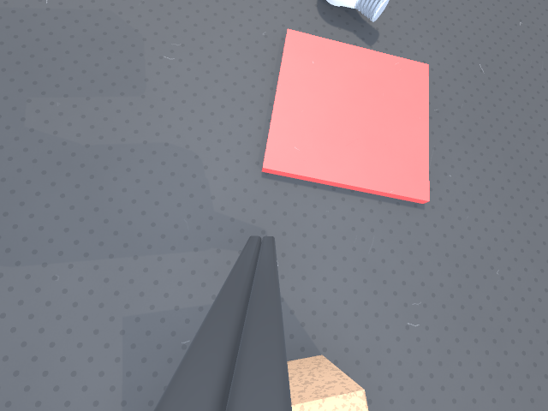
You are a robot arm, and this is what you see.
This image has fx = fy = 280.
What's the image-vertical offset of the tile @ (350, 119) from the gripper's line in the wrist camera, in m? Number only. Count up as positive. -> 0.071
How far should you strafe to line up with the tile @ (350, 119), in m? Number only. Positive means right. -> 0.056
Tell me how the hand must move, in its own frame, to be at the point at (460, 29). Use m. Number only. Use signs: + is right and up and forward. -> [0.156, 0.147, 0.108]
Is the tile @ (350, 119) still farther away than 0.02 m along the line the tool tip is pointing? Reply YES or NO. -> YES.
